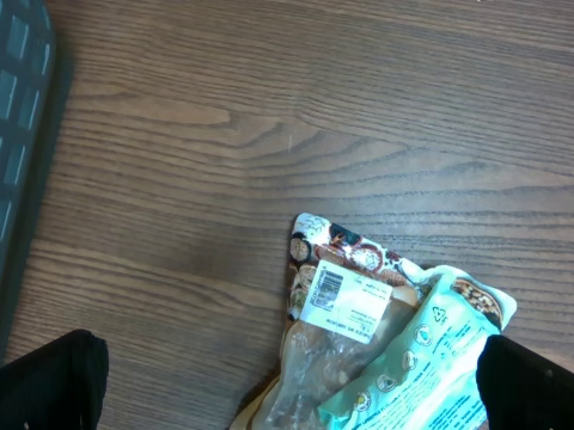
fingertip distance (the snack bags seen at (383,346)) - 6.4 inches
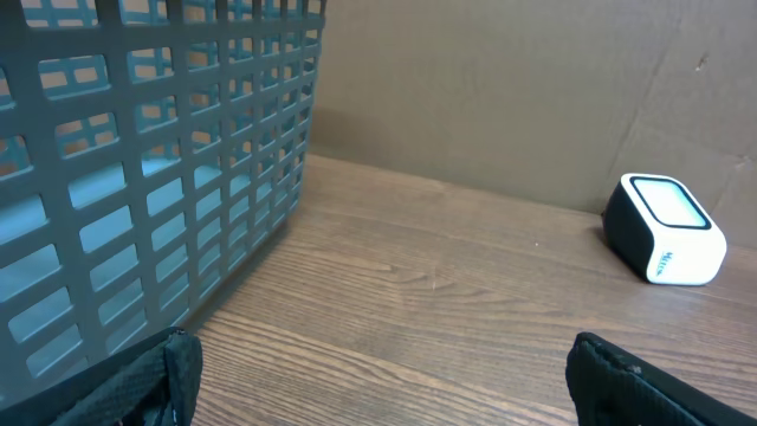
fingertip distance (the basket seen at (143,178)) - 6.2 inches
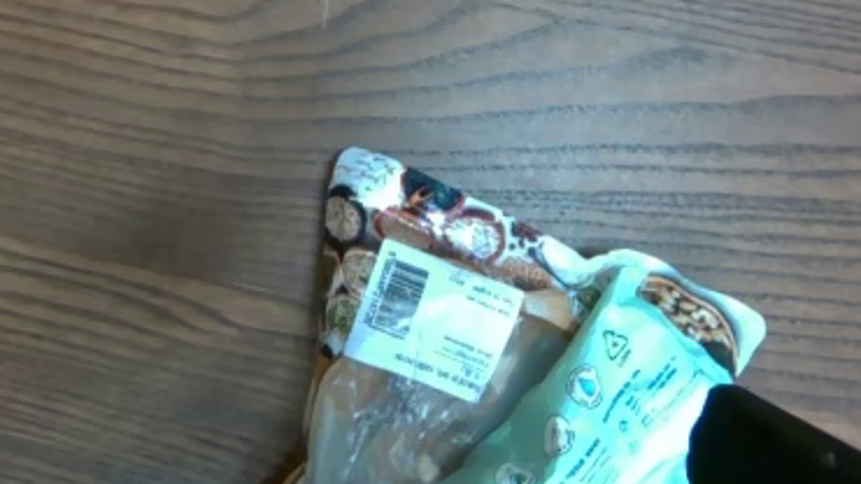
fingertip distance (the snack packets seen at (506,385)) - 6.5 inches
